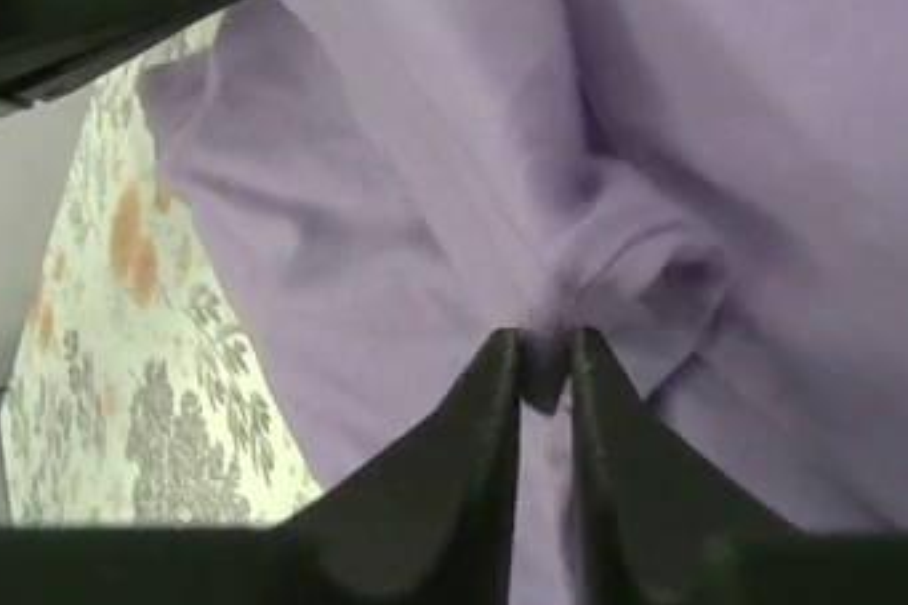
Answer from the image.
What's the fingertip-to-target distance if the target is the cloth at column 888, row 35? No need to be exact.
8 cm
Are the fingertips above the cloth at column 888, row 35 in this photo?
no
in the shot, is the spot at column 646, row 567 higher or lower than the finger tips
lower
